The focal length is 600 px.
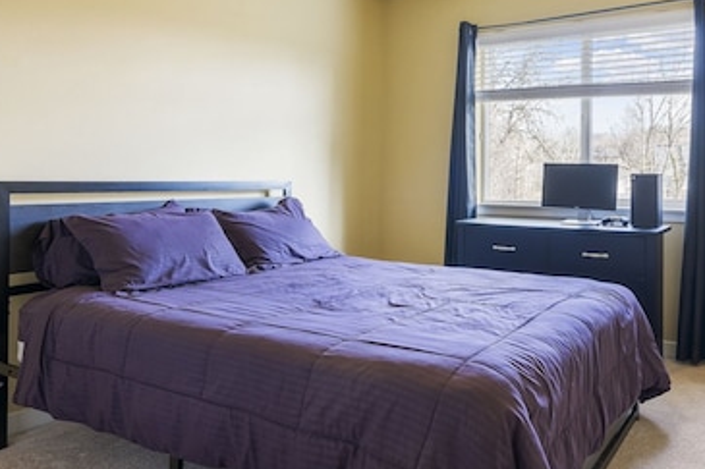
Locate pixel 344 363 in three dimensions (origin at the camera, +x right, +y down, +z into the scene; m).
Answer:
(-0.01, 0.34, 1.66)

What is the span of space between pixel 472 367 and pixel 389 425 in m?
0.25

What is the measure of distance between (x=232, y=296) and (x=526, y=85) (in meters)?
2.71

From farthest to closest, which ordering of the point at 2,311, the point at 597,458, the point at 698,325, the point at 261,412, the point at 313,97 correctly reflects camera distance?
1. the point at 313,97
2. the point at 698,325
3. the point at 2,311
4. the point at 597,458
5. the point at 261,412

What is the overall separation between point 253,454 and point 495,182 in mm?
3076

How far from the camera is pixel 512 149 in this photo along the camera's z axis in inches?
168

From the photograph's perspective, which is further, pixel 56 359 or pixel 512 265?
pixel 512 265

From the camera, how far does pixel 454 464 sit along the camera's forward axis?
1411mm

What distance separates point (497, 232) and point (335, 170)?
1.33 metres

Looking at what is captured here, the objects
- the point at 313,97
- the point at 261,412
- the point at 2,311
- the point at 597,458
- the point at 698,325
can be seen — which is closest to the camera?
the point at 261,412

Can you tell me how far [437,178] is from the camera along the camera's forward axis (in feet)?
14.9

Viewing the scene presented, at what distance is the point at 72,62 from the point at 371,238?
8.35 ft

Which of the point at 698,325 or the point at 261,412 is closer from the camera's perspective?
the point at 261,412

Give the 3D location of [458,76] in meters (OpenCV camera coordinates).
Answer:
(0.78, -1.16, 4.26)

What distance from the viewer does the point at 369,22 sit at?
463 centimetres

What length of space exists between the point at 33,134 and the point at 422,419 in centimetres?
224

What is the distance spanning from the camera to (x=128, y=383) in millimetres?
2136

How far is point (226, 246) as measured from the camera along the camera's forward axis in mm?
2999

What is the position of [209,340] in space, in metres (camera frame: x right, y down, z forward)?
(-0.42, 0.32, 1.96)

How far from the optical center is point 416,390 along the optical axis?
4.94ft

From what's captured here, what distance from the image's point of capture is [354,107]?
4.57 m

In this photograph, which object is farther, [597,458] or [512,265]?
[512,265]

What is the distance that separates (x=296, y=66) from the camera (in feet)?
13.3
